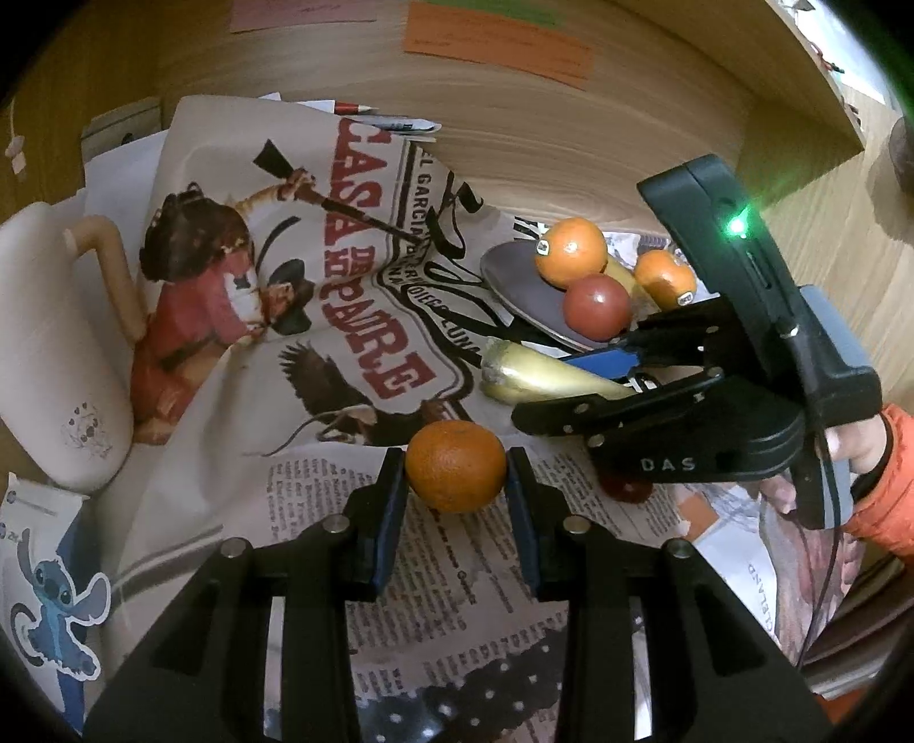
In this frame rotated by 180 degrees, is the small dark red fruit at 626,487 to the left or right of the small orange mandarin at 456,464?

Left.

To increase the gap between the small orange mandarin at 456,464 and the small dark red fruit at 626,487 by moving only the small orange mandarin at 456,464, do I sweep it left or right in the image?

Left.

